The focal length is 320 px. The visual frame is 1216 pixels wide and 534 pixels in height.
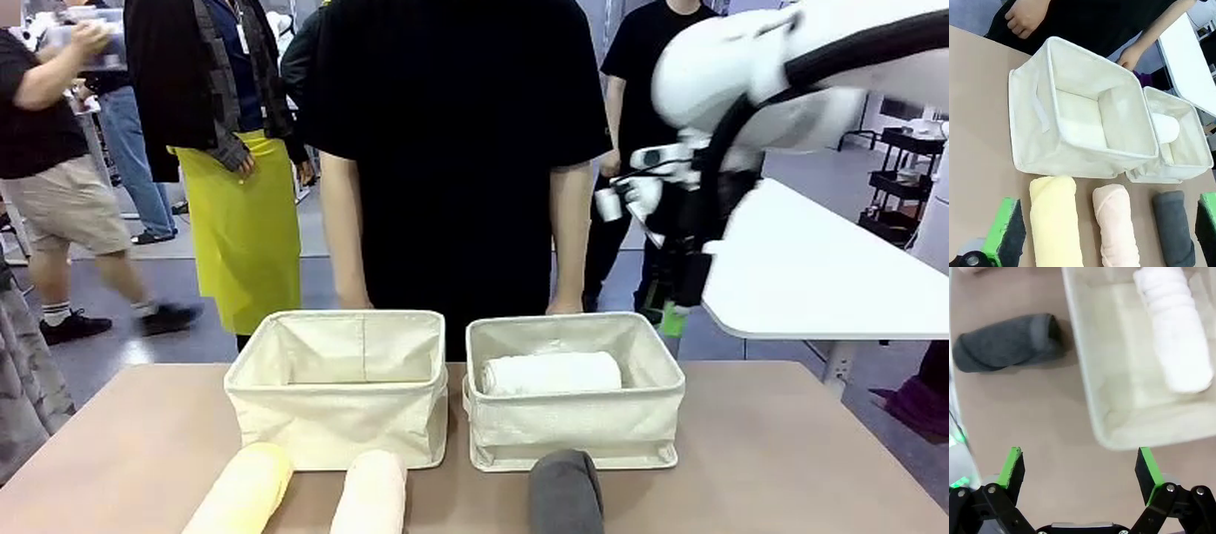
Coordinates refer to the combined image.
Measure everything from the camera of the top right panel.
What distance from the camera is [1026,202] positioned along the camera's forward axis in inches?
21.43

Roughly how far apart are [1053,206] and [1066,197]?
30 millimetres

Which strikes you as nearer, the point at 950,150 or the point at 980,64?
the point at 950,150

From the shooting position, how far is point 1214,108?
5.014ft

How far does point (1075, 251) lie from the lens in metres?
0.49

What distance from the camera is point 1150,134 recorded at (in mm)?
684

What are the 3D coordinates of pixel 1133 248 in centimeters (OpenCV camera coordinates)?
(9.7, 22.5, 58.4)

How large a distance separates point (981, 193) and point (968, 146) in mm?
81

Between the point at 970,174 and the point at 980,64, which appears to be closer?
the point at 970,174

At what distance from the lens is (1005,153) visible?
0.56 metres

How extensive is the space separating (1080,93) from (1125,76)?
0.367ft

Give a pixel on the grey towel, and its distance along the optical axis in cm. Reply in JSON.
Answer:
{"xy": [1173, 229], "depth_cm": 72.8}

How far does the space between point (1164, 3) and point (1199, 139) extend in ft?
1.39

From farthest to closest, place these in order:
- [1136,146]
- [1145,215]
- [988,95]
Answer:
[1145,215], [1136,146], [988,95]

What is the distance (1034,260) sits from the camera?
0.51 meters

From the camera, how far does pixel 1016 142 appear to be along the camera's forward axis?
0.57 meters

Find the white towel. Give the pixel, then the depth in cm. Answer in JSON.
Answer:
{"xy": [1164, 128], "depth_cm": 87.7}

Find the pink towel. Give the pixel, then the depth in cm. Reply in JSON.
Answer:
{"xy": [1115, 236], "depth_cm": 58.4}

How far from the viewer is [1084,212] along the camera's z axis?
629 millimetres

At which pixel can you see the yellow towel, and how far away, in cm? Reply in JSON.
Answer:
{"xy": [1058, 236], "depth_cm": 48.8}

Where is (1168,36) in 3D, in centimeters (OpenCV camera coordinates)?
(42.1, -47.8, 146.2)
